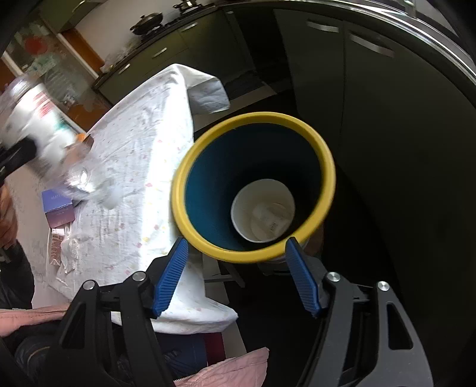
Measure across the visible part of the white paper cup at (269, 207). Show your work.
True span ~ 14.0 cm
Edge pixels: (234, 226), (292, 196)
Apparent span = sqrt((292 - 234)**2 + (226 - 196)**2) = 65 px
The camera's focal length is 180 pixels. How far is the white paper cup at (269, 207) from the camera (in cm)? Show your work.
Distance from the camera = focal length * true span / apparent span = 180 * 14.0 / 65 = 38.8 cm
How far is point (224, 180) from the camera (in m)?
0.36
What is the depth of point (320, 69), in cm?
47.7
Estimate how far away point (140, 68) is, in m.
1.10
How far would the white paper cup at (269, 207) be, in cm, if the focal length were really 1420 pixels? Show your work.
Distance from the camera = focal length * true span / apparent span = 1420 * 14.0 / 65 = 305.8 cm
